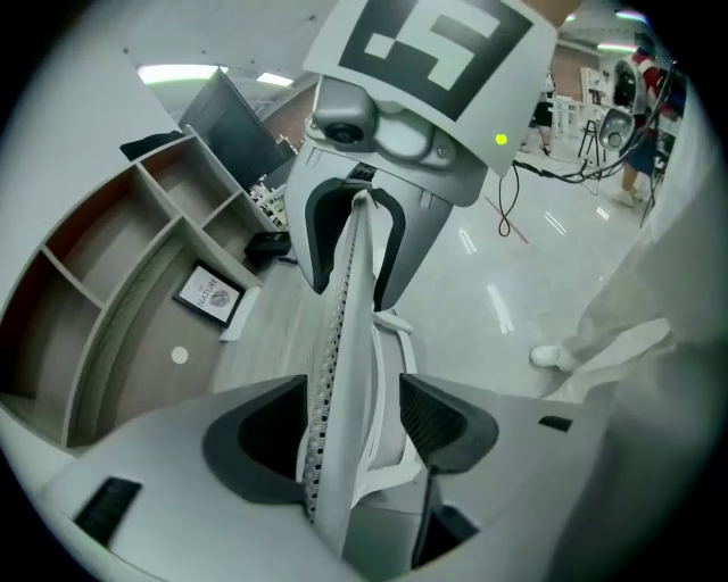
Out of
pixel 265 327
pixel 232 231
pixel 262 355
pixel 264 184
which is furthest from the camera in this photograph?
pixel 264 184

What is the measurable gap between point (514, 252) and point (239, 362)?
153.5 centimetres

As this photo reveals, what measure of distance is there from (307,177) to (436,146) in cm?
8.3

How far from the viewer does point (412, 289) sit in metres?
1.14

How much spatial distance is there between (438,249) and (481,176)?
128.7 centimetres

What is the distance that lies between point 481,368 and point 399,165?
0.94 meters

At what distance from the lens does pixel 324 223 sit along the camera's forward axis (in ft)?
0.41

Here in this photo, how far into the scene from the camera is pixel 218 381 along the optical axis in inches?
14.65

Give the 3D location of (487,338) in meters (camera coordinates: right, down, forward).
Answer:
(0.654, 0.246, 0.760)

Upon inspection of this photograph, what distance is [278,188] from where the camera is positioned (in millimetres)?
2324

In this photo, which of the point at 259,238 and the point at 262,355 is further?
the point at 259,238

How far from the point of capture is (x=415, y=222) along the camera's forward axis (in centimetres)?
10.7

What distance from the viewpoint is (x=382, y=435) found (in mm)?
342

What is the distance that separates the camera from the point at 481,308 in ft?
2.81

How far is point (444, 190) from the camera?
0.09 meters

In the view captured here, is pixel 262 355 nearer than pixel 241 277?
Yes

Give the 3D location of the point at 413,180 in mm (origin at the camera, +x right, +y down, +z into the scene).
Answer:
(32, -69, 93)
